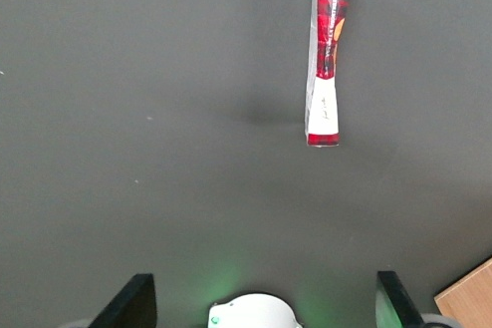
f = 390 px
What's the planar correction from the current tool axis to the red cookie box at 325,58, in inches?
2.1 right / 4.4 up
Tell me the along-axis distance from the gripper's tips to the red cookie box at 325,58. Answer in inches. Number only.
12.1
